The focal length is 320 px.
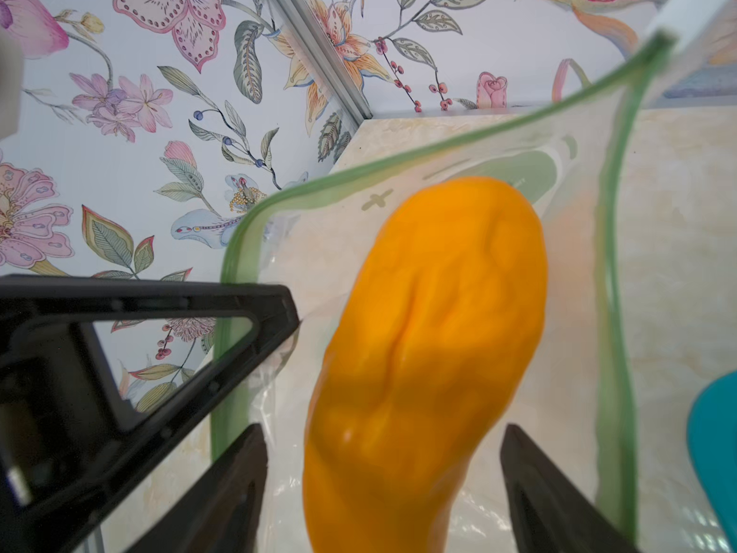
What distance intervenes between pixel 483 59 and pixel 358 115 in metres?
0.267

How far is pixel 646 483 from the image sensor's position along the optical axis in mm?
192

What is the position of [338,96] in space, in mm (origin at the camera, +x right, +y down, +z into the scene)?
(-54, -311, 584)

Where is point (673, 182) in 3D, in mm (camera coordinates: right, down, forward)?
(266, -76, 257)

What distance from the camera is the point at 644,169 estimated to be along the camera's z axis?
0.904 feet

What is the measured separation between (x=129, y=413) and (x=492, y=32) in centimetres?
45.7

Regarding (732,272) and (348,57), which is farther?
(348,57)

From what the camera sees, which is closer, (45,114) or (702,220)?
(702,220)

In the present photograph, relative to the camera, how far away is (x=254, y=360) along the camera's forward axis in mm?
102

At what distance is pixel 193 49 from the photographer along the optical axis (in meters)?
0.436

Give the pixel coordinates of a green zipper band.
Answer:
(614, 289)

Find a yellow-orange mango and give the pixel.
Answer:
(426, 338)

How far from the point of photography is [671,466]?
189 mm

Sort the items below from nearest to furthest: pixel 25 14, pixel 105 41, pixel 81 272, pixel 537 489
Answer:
pixel 537 489 < pixel 25 14 < pixel 105 41 < pixel 81 272

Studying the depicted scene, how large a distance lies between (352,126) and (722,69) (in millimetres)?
520

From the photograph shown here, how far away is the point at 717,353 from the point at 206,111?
0.603 metres

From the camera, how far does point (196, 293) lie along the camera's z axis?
0.296 ft

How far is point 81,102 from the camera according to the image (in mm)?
388

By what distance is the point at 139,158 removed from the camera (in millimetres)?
439
